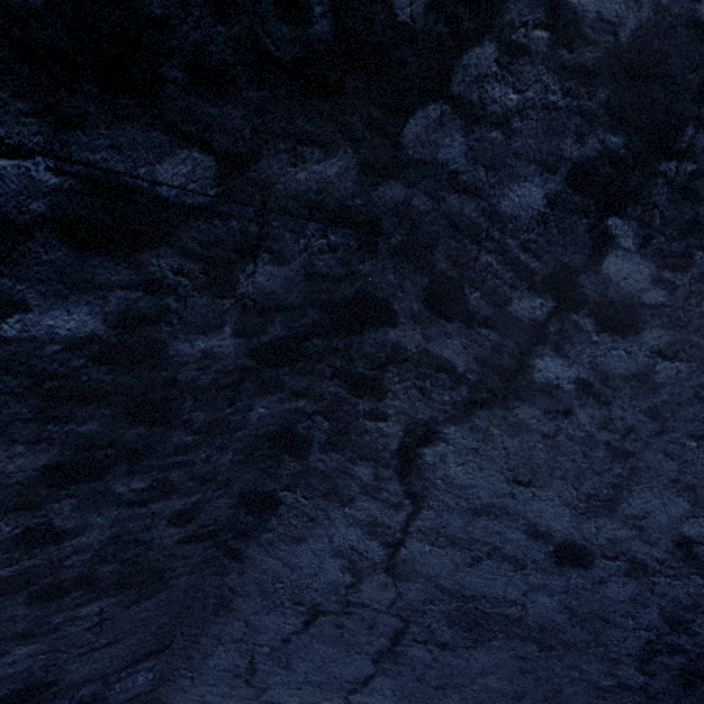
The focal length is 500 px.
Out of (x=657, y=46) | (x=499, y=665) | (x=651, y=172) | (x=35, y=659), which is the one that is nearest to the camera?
(x=657, y=46)

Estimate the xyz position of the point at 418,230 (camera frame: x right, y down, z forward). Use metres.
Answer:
(0.21, -0.37, 1.51)

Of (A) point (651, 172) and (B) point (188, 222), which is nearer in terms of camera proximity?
(B) point (188, 222)

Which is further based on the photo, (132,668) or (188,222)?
(132,668)

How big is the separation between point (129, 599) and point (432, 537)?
126 cm

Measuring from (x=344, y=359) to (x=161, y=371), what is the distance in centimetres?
58

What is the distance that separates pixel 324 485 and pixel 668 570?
1527mm

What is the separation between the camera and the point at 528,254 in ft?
4.92

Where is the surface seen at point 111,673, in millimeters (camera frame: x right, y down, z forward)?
(-1124, 1526, 2585)

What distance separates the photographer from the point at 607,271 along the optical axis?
149cm

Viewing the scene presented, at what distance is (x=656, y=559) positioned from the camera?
2.03 metres

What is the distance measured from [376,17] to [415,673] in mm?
2806

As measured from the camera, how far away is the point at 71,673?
7.78 feet

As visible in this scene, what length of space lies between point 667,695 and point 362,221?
2814 mm

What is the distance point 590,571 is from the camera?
2113 mm

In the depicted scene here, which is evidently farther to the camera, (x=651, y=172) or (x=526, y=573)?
(x=526, y=573)

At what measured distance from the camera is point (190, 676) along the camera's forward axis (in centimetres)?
276

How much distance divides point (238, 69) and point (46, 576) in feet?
5.63

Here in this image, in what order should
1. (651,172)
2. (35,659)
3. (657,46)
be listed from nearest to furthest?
(657,46) → (651,172) → (35,659)

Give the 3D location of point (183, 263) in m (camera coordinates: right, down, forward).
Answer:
(-0.41, -0.22, 1.29)

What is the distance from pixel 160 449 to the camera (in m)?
1.67

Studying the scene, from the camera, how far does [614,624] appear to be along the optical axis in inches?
88.5

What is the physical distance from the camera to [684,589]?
2.09m
